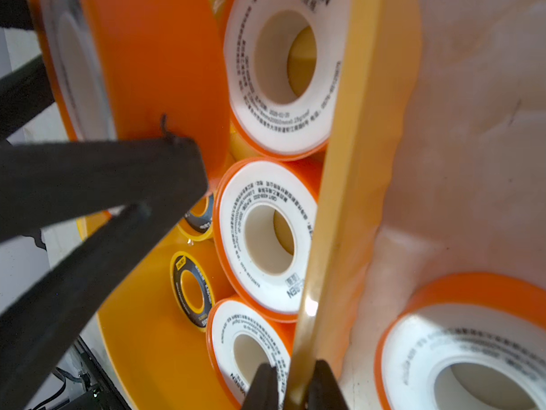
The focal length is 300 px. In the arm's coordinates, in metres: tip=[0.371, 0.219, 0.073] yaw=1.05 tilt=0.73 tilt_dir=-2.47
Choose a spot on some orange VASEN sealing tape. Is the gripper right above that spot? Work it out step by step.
Orange VASEN sealing tape: pixel (161, 41)
Spot straight below the gripper: (376, 305)
Error right in the picture ≈ -0.017 m
Error up in the picture ≈ 0.090 m
Picture right, in the arm's axes = (cos(yaw), sin(yaw)) = (cos(1.05), sin(1.05)) = (0.498, 0.867)
Picture up, in the arm's axes = (-sin(yaw), cos(yaw)) = (-0.867, 0.498)
Move = error right × picture right + error up × picture up = -0.017 × (0.498, 0.867) + 0.090 × (-0.867, 0.498) = (-0.086, 0.030) m
New position = tip + move = (0.371, 0.219) + (-0.086, 0.030) = (0.285, 0.249) m
Distance to move = √((-0.086)² + 0.030²) = 0.091 m
Lined up (within 0.02 m)? 0.091 ≥ 0.02, so no
